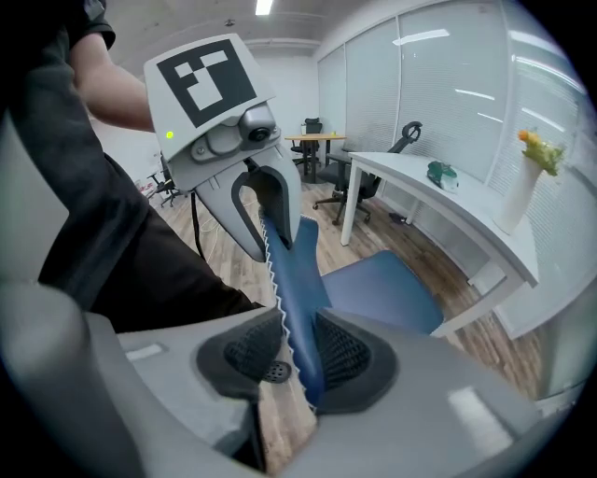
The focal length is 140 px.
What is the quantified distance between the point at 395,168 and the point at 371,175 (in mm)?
738

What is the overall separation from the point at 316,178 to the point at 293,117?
1780mm

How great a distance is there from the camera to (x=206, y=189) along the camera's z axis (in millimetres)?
100

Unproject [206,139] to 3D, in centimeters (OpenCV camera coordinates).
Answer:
(-7.3, -7.7, 8.3)

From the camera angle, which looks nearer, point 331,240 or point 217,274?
point 217,274

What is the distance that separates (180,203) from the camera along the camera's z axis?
2224 mm

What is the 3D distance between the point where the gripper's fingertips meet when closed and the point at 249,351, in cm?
4.9

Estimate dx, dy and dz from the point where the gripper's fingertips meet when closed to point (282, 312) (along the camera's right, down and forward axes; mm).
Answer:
(-8, 6, -1)

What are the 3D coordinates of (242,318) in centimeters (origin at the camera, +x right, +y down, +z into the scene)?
(-3.7, 5.1, 7.8)

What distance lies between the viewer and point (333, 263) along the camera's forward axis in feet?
3.58

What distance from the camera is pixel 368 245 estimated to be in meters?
1.21

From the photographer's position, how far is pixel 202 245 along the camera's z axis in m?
1.32

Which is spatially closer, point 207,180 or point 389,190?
point 207,180

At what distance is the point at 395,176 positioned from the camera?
0.52 m

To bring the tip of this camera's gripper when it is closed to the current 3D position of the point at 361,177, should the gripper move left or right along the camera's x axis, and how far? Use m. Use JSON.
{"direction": "right", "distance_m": 0.593}

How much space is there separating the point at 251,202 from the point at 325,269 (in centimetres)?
145.0

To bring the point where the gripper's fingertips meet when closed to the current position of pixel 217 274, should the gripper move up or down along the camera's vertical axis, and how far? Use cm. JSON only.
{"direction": "down", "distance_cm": 24.0}

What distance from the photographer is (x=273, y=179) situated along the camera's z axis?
14.0cm

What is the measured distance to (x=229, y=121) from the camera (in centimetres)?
8.0

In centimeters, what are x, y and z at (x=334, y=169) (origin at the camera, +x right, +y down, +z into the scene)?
(34.8, -72.0, 134.0)

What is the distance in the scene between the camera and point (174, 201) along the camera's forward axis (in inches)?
93.95

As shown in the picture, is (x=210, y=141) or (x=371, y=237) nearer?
(x=210, y=141)

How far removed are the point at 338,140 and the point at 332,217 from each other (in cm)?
186.6

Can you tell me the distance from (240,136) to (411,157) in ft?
3.99

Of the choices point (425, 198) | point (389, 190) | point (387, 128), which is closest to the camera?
point (425, 198)

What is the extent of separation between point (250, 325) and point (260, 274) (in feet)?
3.40

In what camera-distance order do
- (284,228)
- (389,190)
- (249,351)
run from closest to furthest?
(249,351)
(284,228)
(389,190)
